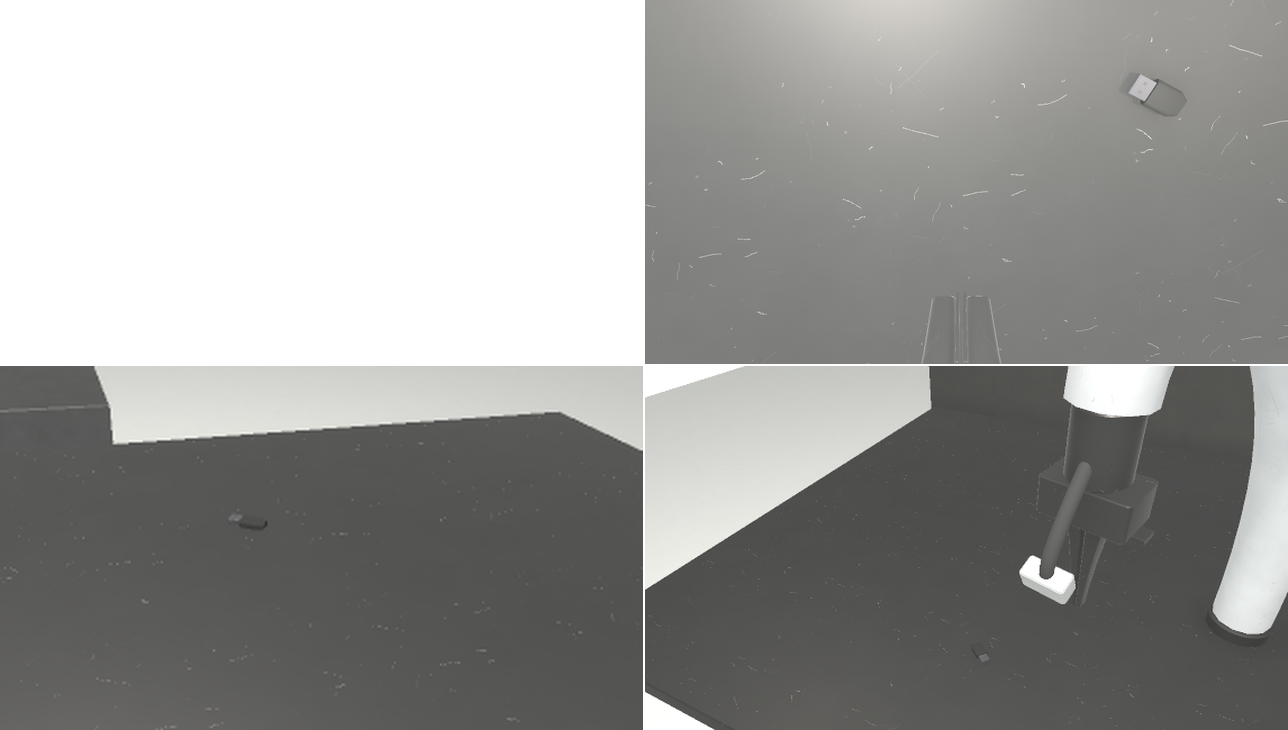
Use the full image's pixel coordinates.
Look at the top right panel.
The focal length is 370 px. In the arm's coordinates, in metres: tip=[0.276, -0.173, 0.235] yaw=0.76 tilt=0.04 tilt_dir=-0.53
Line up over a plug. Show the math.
Plug: at (1157, 95)
Going straight down, the gripper lands at: (957, 130)
Gap right in the picture ≈ 0.117 m
Gap up in the picture ≈ 0.023 m
Picture right, in the arm's axes = (cos(yaw), sin(yaw)) = (cos(0.76), sin(0.76)) = (0.725, 0.689)
Picture up, in the arm's axes = (-sin(yaw), cos(yaw)) = (-0.689, 0.725)
Move = gap right × picture right + gap up × picture up = 0.117 × (0.725, 0.689) + 0.023 × (-0.689, 0.725) = (0.069, 0.097) m
Goal = tip + move = (0.276, -0.173) + (0.069, 0.097) = (0.345, -0.076) m
Length of the move = √(0.069² + 0.097²) = 0.119 m
Lined up to begin with (within 0.02 m)? 0.119 ≥ 0.02, so no
